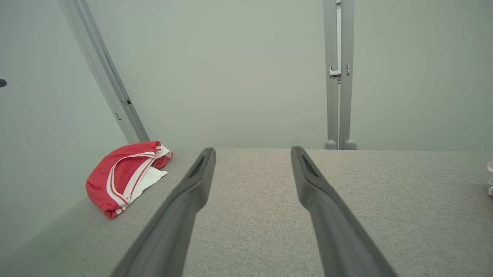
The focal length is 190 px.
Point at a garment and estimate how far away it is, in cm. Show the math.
Pixel: (123, 173)
Endpoints: (93, 202), (160, 143)
Size in pixels = sqrt((160 - 93)^2 + (202 - 143)^2) = 89 px
Real size: about 19.8 cm
Depth = focal length * real size / size in pixels = 190 * 19.8 / 89 = 42.3 cm
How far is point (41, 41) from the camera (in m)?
0.64
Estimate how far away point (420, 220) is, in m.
0.23
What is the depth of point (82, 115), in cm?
76.6
